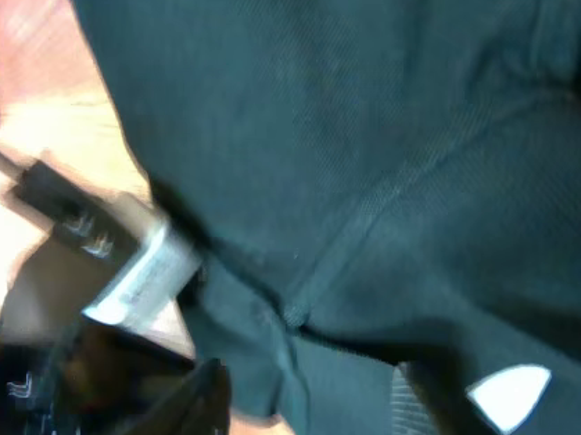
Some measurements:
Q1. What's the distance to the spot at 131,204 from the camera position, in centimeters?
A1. 17.2

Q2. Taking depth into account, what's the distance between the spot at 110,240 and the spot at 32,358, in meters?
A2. 0.051

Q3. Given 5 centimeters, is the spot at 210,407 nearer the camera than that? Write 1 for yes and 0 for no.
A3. 0

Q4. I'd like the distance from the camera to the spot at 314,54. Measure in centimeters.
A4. 15.0

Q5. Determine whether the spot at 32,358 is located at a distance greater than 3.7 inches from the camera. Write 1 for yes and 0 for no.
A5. 1

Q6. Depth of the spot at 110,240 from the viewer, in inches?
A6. 6.7

